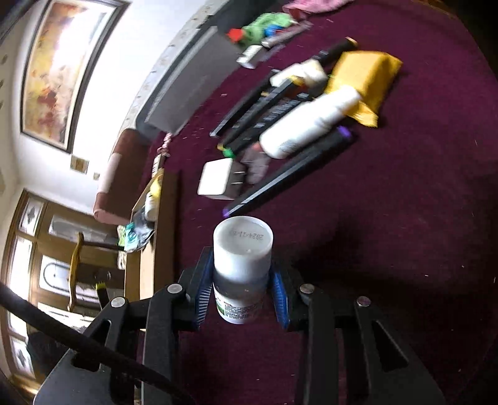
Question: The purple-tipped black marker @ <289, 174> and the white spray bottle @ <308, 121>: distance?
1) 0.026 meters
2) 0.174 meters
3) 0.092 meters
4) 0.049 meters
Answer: 4)

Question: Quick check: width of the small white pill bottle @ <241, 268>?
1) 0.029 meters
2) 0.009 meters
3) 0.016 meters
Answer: 1)

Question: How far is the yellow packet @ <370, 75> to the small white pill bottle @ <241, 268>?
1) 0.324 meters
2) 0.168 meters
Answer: 2)

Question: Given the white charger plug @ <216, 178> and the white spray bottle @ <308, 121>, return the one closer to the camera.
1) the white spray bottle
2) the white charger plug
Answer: 1)

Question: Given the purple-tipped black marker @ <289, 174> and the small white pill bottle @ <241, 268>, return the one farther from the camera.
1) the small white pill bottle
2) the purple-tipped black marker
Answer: 2)

